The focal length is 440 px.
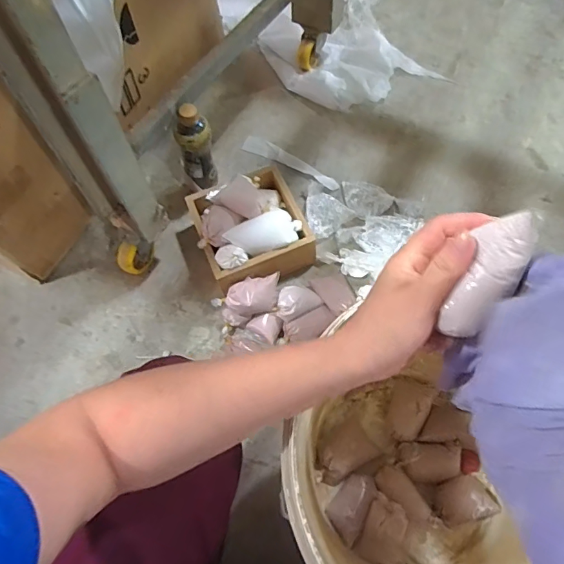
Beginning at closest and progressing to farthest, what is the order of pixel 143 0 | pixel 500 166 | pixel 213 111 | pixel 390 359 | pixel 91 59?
pixel 390 359 < pixel 91 59 < pixel 143 0 < pixel 500 166 < pixel 213 111

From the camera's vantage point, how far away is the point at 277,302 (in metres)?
0.75

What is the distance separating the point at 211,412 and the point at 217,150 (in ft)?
2.47

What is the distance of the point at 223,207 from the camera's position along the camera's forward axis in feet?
2.53

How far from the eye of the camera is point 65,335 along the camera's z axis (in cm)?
79.3

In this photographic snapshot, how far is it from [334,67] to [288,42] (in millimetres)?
127

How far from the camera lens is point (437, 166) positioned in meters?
0.91

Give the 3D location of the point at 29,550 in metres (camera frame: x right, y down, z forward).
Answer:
(-0.125, 0.132, 0.234)

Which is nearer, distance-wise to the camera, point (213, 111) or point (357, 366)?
point (357, 366)

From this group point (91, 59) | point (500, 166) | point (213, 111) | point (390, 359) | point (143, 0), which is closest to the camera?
point (390, 359)

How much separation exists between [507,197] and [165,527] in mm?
818

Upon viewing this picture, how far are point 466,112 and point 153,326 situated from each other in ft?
2.66

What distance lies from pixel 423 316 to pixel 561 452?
0.11 m

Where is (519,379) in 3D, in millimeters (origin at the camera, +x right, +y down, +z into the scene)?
(138, 56, 251)

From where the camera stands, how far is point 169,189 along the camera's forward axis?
92.6 cm

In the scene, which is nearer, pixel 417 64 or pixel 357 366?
pixel 357 366

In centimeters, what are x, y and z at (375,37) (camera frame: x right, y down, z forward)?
(23.7, -61.4, 103.8)

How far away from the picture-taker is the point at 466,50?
103.8 centimetres

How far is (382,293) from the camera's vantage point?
297 millimetres

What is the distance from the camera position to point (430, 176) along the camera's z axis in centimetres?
90.2

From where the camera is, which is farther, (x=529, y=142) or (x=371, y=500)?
(x=529, y=142)

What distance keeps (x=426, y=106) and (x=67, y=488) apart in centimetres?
98.3

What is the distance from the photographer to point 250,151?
937 mm
